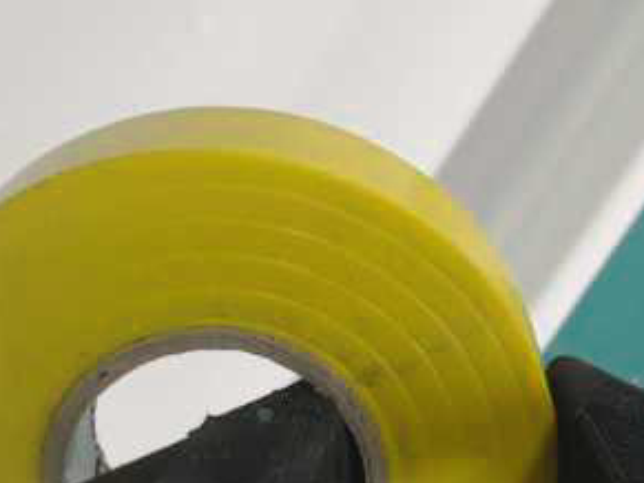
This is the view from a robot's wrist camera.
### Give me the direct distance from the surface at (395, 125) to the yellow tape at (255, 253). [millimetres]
230

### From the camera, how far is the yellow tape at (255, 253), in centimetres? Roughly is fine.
14

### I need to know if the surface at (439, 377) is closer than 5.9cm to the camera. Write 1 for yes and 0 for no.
0

